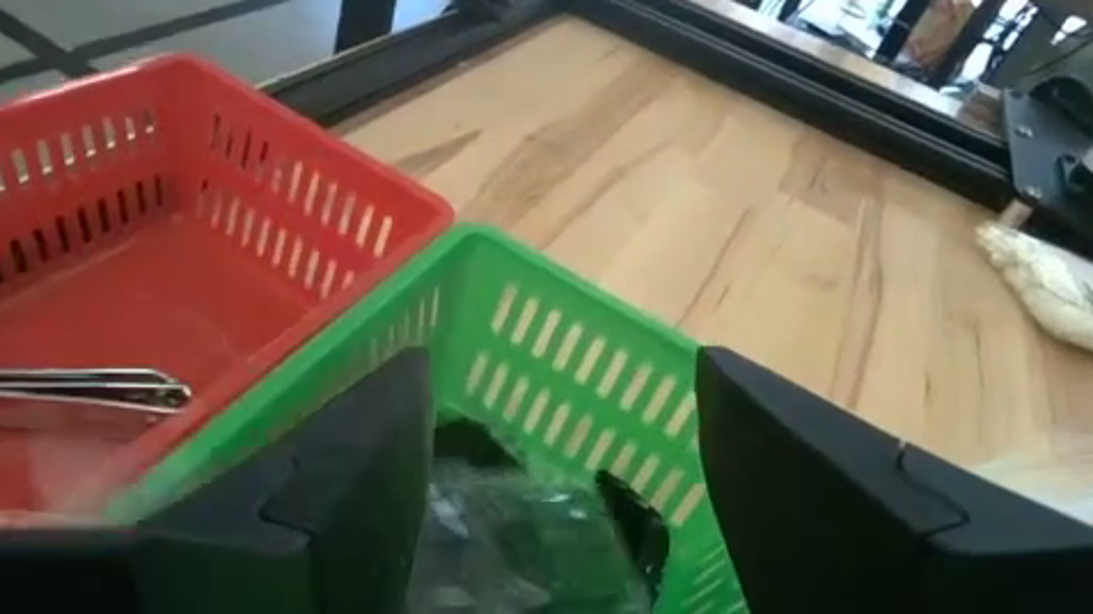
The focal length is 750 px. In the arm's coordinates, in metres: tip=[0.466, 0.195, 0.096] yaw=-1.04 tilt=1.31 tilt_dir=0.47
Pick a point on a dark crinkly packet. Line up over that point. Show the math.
Dark crinkly packet: at (516, 539)
Going straight down, the gripper lands at: (481, 604)
Offset right in the picture ~ 0.008 m
Offset up in the picture ~ 0.018 m
Picture right, in the arm's axes = (cos(yaw), sin(yaw)) = (cos(-1.04), sin(-1.04)) = (0.506, -0.862)
Picture up, in the arm's axes = (-sin(yaw), cos(yaw)) = (0.862, 0.506)
Move = offset right * picture right + offset up * picture up = 0.008 * (0.506, -0.862) + 0.018 * (0.862, 0.506) = (0.020, 0.002) m
Goal = tip + move = (0.466, 0.195) + (0.020, 0.002) = (0.486, 0.197) m
Length of the move = sqrt(0.020**2 + 0.002**2) = 0.02010 m
Lined up to begin with (within 0.02 m)? 0.02010 >= 0.02, so no
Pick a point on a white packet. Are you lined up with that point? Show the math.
White packet: at (1080, 292)
Going straight down, the gripper lands at: (481, 604)
Offset right in the picture ~ 0.283 m
Offset up in the picture ~ 0.190 m
Picture right, in the arm's axes = (cos(yaw), sin(yaw)) = (cos(-1.04), sin(-1.04)) = (0.506, -0.862)
Picture up, in the arm's axes = (-sin(yaw), cos(yaw)) = (0.862, 0.506)
Move = offset right * picture right + offset up * picture up = 0.283 * (0.506, -0.862) + 0.190 * (0.862, 0.506) = (0.307, -0.148) m
Goal = tip + move = (0.466, 0.195) + (0.307, -0.148) = (0.773, 0.047) m
Length of the move = sqrt(0.307**2 + (-0.148)**2) = 0.341 m
Lined up (within 0.02 m)? 0.341 >= 0.02, so no
